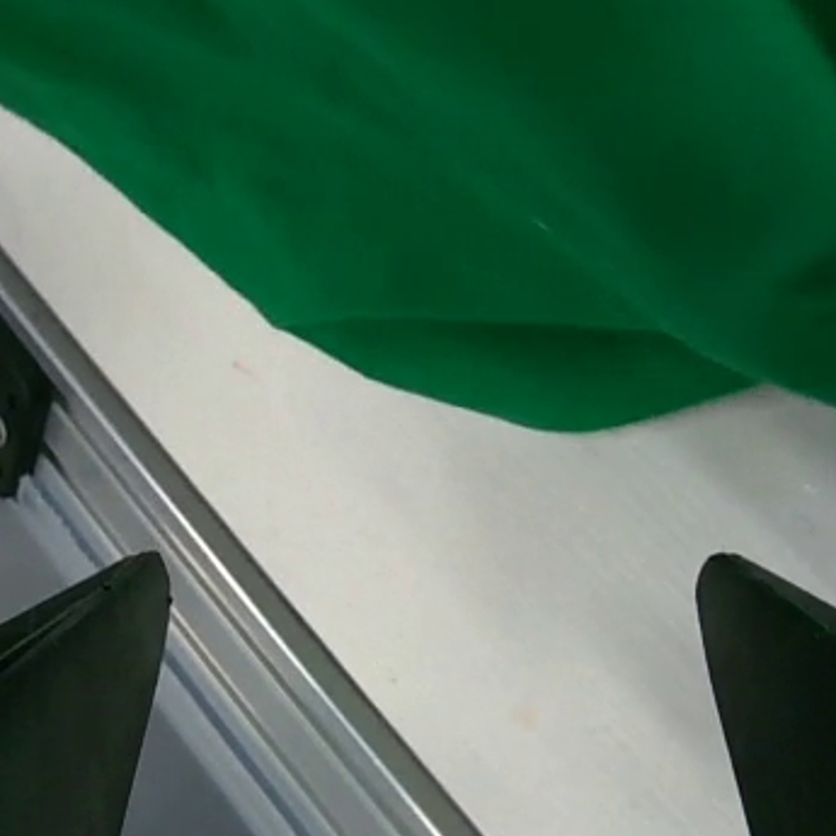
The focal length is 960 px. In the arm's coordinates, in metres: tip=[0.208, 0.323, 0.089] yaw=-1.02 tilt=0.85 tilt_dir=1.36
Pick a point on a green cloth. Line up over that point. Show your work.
Green cloth: pixel (796, 71)
Where the gripper would land: (658, 455)
Offset right in the picture ~ 0.027 m
Offset up in the picture ~ 0.075 m
Picture right, in the arm's axes = (cos(yaw), sin(yaw)) = (cos(-1.02), sin(-1.02)) = (0.523, -0.852)
Picture up, in the arm's axes = (-sin(yaw), cos(yaw)) = (0.852, 0.523)
Move = offset right * picture right + offset up * picture up = 0.027 * (0.523, -0.852) + 0.075 * (0.852, 0.523) = (0.078, 0.016) m
New position = tip + move = (0.208, 0.323) + (0.078, 0.016) = (0.286, 0.339) m
Distance to move = sqrt(0.078**2 + 0.016**2) = 0.080 m
Lined up before moving (within 0.02 m)? 0.080 >= 0.02, so no
